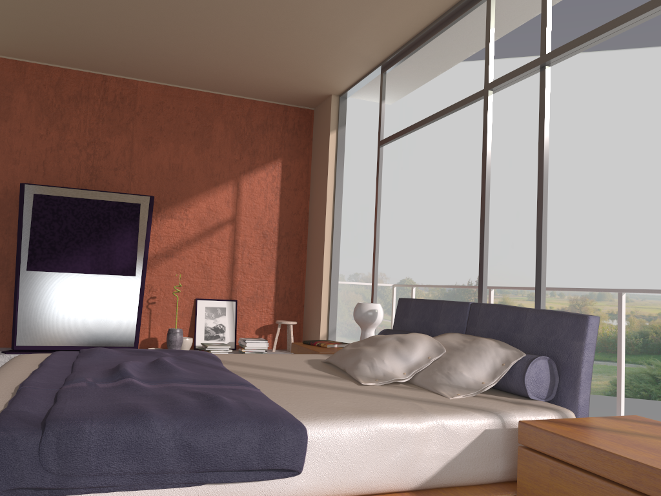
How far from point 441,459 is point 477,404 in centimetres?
33

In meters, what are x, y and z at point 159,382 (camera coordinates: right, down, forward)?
(-0.67, 0.52, 2.23)

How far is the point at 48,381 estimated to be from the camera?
7.28 ft

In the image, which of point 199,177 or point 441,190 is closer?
point 199,177

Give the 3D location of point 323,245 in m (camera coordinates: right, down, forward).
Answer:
(-0.07, -0.03, 6.28)

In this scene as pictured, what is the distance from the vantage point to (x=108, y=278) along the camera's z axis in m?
5.57

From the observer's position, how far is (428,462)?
77.8 inches

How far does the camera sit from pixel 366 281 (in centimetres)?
2351

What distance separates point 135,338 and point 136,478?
13.9 ft

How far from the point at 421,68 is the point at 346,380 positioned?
3.76 m

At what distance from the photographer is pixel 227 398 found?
200cm

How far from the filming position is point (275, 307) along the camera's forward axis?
6.63 meters

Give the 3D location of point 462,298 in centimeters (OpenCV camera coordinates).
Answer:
(514, 197, 2227)

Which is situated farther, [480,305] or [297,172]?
[297,172]

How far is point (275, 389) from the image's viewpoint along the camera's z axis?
2.36 metres

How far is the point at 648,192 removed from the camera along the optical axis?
20.6 m

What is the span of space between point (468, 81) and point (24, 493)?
2346cm

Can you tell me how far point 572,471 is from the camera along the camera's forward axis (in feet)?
5.80

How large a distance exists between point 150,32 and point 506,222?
18.9 metres

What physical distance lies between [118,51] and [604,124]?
20.1 m

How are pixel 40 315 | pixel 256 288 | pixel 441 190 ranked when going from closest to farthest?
pixel 40 315 → pixel 256 288 → pixel 441 190

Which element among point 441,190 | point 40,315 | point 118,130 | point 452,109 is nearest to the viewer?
point 452,109

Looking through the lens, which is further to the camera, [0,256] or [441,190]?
[441,190]
